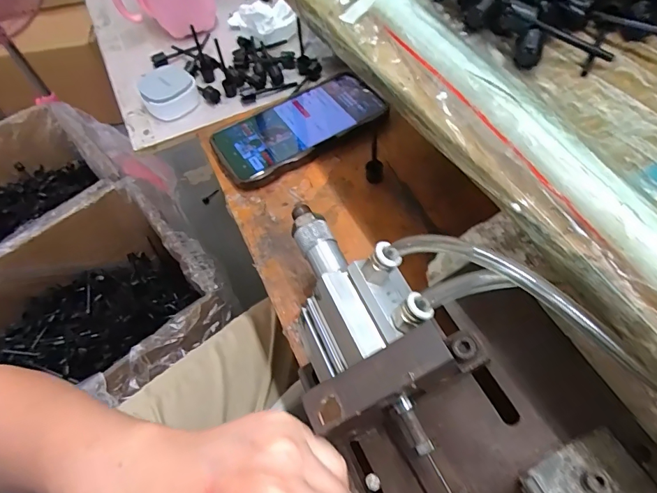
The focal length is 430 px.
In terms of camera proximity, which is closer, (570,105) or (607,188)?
(607,188)

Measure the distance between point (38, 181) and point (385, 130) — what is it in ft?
2.87

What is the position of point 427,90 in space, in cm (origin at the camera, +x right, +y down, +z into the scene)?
(5.4, -8.5, 23.2)

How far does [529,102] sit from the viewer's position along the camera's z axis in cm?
20.2

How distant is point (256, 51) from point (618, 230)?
1.395 ft

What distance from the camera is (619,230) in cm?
16.5

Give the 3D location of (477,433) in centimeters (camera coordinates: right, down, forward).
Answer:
(7.9, 10.0, 23.1)

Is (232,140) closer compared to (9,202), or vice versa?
(232,140)

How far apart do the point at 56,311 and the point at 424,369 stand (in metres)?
0.78

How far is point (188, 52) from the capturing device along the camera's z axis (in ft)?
1.61

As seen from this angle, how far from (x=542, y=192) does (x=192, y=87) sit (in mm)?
369

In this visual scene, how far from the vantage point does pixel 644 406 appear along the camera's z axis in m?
0.23

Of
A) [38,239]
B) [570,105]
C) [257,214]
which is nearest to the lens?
[570,105]

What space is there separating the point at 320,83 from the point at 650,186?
0.33 meters

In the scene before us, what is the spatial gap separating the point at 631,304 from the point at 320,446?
141 millimetres

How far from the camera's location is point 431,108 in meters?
0.23

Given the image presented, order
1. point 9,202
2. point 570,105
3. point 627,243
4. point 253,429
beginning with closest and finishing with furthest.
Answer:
point 627,243
point 253,429
point 570,105
point 9,202

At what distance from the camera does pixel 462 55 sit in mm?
226

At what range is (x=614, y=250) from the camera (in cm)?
16.6

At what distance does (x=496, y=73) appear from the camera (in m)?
0.22

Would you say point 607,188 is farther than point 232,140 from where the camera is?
No

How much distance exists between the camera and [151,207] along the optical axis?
28.56 inches

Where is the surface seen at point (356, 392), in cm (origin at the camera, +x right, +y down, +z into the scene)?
(1.2, 6.5, 19.3)
